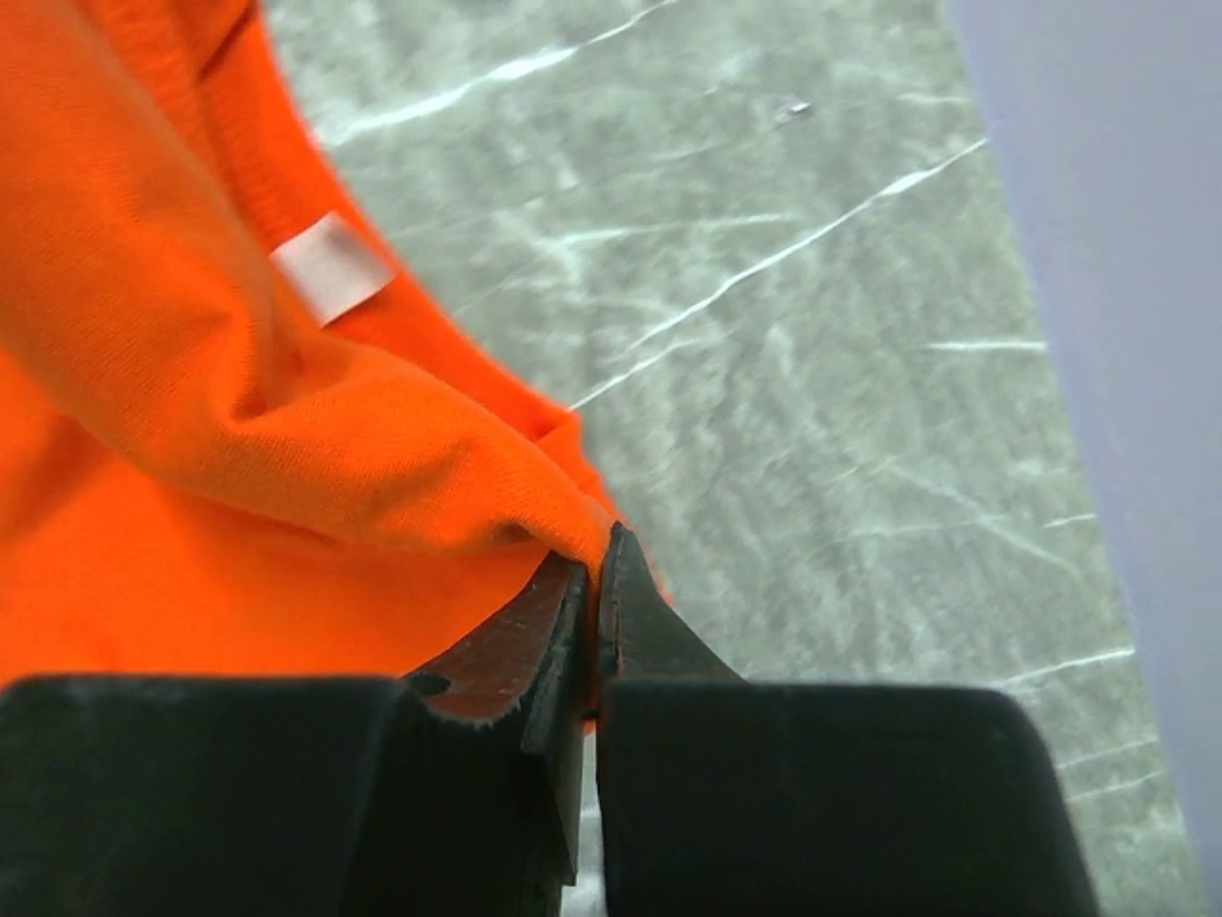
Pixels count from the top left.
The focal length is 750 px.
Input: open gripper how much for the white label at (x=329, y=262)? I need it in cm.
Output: approximately 2.4 cm
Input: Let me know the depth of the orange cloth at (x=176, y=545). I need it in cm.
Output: approximately 19.6 cm
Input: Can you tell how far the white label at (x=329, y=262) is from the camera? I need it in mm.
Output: approximately 217 mm
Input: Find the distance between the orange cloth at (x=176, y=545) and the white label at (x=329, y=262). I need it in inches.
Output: approximately 3.5 in
